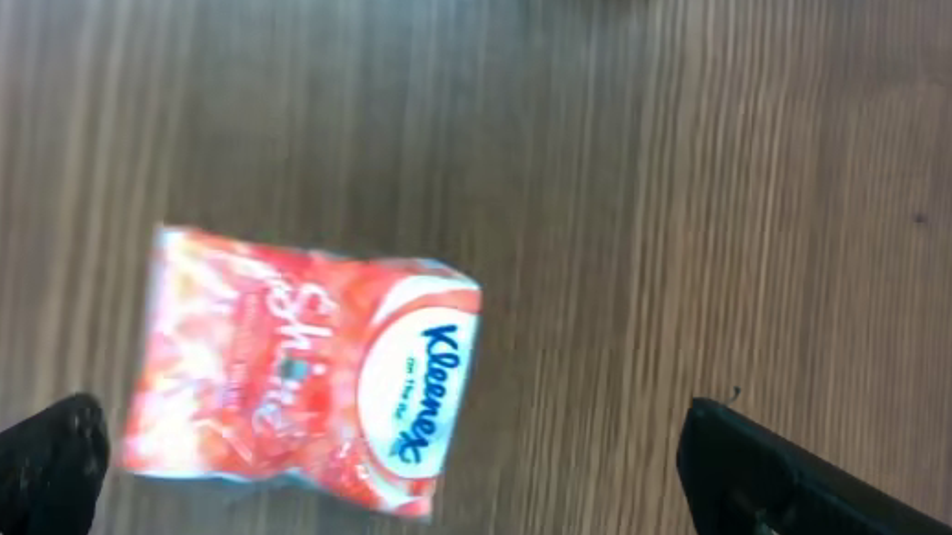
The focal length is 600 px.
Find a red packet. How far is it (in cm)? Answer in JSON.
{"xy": [311, 344], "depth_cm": 12.3}
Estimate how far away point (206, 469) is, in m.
0.122
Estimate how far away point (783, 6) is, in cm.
16.6
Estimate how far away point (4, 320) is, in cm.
14.9
